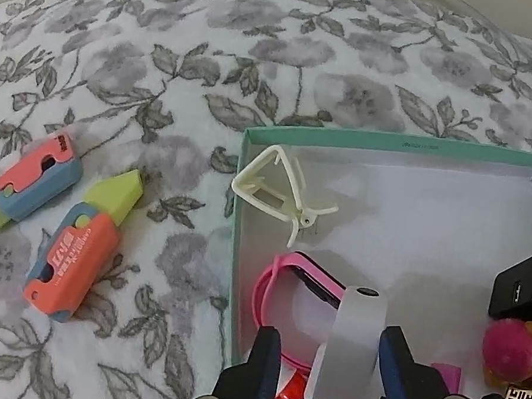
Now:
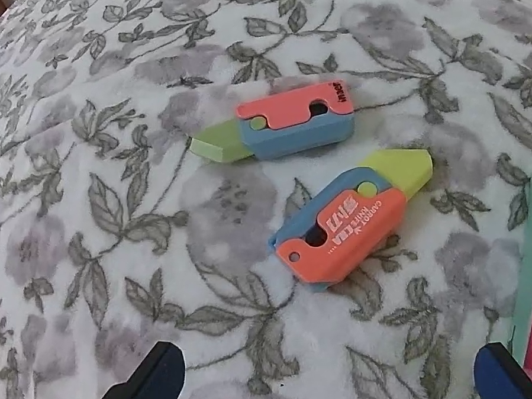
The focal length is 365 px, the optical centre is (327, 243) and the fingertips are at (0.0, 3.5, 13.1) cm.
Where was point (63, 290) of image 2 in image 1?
out of view
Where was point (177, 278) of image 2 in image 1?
out of view
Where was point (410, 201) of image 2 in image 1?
[125, 220]
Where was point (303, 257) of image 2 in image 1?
[40, 294]
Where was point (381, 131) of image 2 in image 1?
[104, 165]
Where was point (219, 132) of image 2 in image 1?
out of view
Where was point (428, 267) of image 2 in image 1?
[150, 275]
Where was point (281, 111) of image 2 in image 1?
[22, 175]
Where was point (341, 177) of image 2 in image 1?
[66, 217]
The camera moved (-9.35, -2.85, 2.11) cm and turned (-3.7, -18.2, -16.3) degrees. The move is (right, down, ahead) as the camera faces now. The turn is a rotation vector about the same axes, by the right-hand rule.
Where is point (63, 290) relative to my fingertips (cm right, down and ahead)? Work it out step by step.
In image 1: out of view, so can't triangulate
Estimated depth ~ 19.9 cm
Right of the camera ~ -17.9 cm
Down from the camera ~ 3.1 cm
From the fingertips = (right, down, depth) - fingertips = (-17.9, 3.1, 19.9) - (0.0, 3.5, 13.1) = (-17.9, -0.4, 6.8) cm
Is that point where the fingertips would close? no
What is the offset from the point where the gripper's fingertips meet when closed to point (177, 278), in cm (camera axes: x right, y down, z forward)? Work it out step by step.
In image 1: out of view, so can't triangulate
Estimated depth ~ 20.0 cm
Right of the camera ~ -8.7 cm
Down from the camera ~ 2.0 cm
From the fingertips = (right, down, depth) - fingertips = (-8.7, 2.0, 20.0) - (0.0, 3.5, 13.1) = (-8.7, -1.5, 6.9) cm
Is that point where the fingertips would close? no
